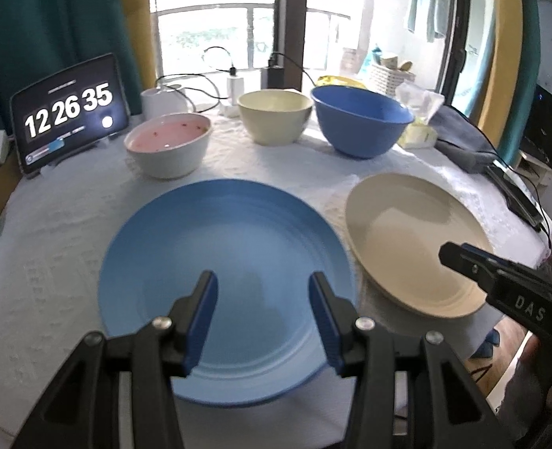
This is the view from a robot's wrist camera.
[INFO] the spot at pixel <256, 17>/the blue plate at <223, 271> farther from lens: the spot at pixel <256, 17>
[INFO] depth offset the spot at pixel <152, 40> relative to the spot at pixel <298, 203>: 0.104 m
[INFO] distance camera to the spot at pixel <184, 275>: 0.189 m
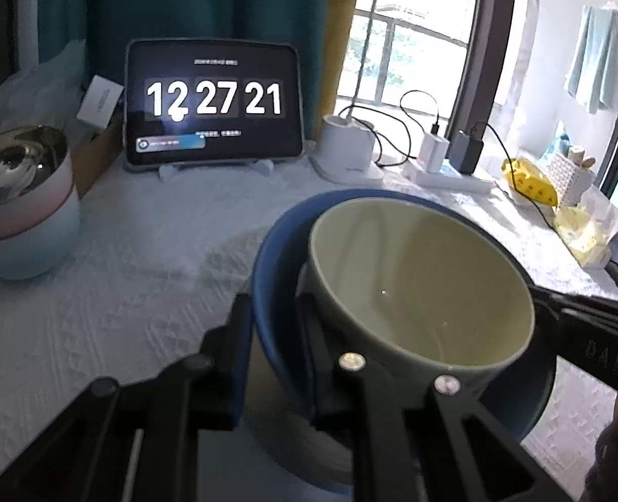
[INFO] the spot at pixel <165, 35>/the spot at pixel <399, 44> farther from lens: the spot at pixel <399, 44>
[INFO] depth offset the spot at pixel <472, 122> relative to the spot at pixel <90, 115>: 0.357 m
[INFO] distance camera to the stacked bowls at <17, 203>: 0.134 m
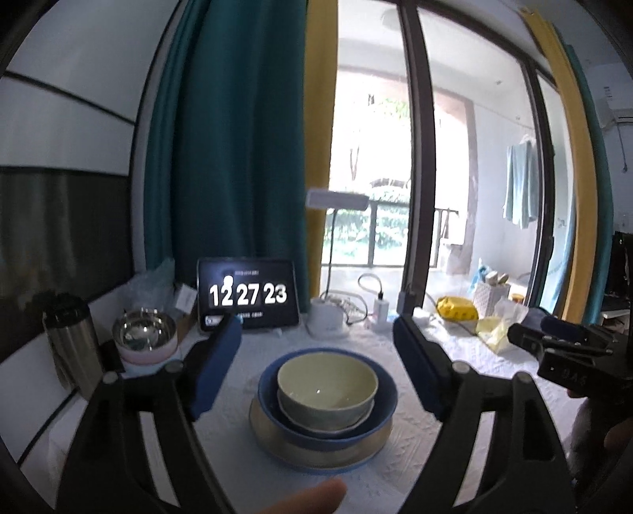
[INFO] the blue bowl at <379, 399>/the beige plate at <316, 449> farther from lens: the blue bowl
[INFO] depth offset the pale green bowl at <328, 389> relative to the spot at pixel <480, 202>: -1.813 m
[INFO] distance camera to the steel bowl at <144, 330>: 0.331 m
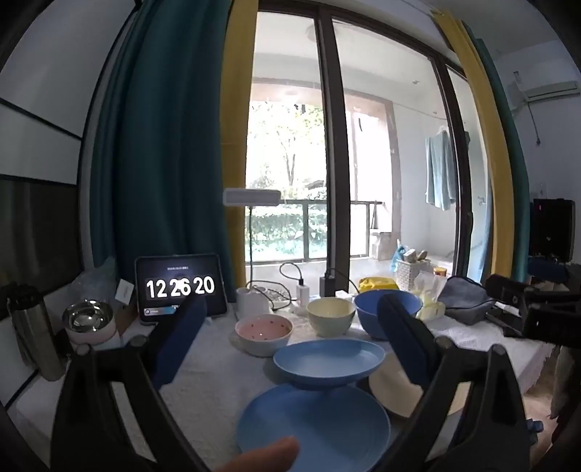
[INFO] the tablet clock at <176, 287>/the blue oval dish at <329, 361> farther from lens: the tablet clock
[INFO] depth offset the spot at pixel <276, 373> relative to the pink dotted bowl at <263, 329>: -0.122 m
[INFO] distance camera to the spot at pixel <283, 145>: 1.800 m
